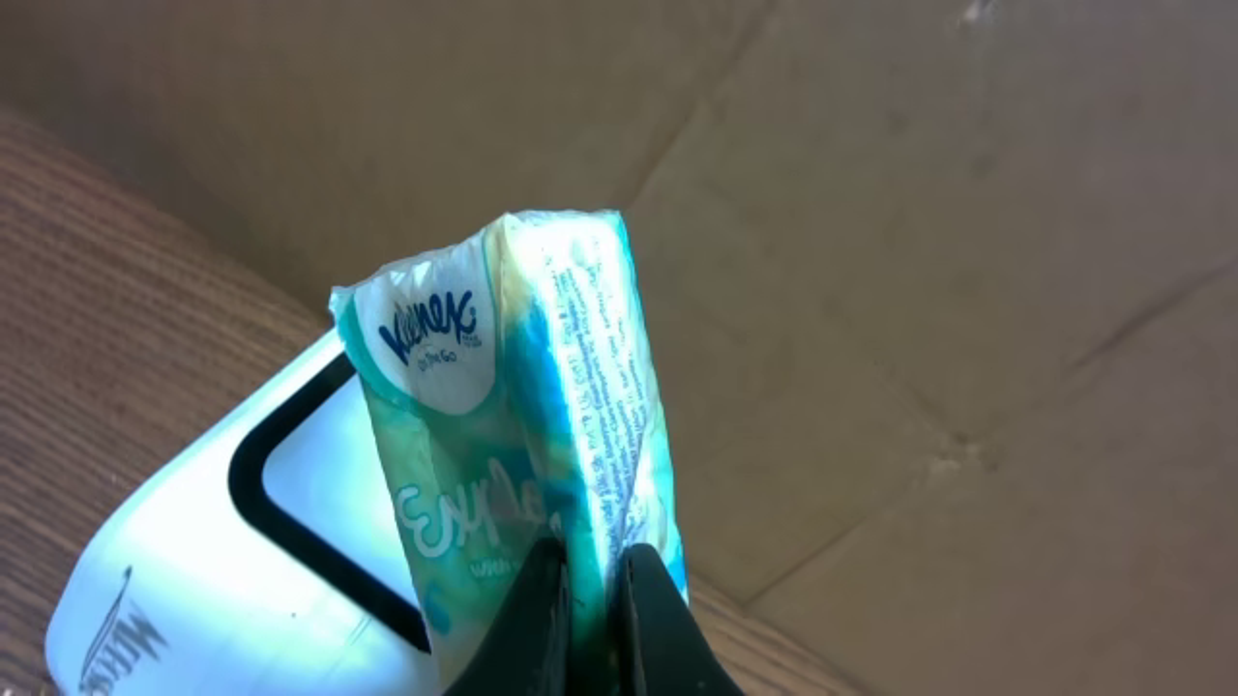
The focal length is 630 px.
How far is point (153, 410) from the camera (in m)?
0.199
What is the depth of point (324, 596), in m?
0.128
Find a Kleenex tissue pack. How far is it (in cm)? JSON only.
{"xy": [492, 327], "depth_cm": 8.3}
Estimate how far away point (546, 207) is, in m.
0.224
